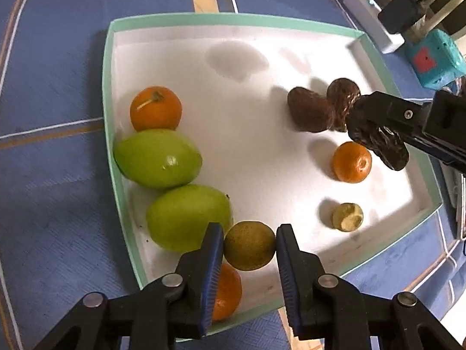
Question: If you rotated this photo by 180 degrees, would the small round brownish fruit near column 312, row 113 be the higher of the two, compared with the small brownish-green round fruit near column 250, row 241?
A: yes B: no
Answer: B

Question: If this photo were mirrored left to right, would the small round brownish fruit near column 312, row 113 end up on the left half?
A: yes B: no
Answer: A

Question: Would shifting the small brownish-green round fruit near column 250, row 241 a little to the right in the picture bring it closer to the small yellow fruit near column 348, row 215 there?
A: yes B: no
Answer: A

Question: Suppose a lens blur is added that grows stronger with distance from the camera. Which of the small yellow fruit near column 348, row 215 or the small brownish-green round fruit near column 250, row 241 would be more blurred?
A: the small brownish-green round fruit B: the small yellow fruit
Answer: B

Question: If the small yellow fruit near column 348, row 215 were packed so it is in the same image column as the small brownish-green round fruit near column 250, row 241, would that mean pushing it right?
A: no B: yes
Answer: A

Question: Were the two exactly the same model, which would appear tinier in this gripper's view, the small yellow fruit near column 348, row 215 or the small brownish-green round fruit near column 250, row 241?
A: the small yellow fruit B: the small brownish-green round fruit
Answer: A

